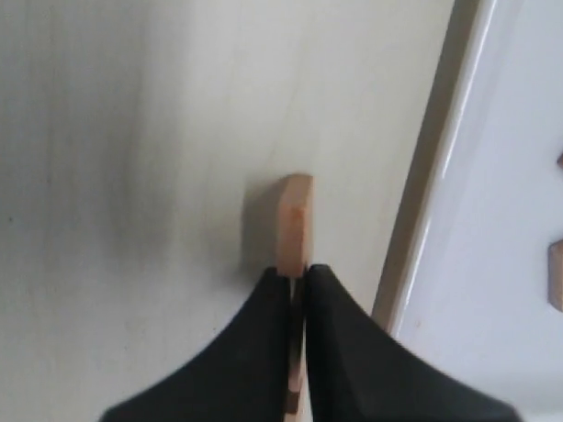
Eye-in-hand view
1. what depth is point (169,62) at
(in millimetres)
105
2. the depth at point (431,231) in millimetres?
135
3. What's the range from the camera to the table @ (124,175) in millimetres?
111
4. How far does the tray @ (515,159) lie from the point of view of this shot in millimetres?
141
5. Point (502,149) and point (8,277): which one is nearer to the camera?
point (8,277)
6. How far away does point (68,238) sit from the point where this was shot in millimetres?
113
7. distance from camera to point (144,214) in millimetres?
116
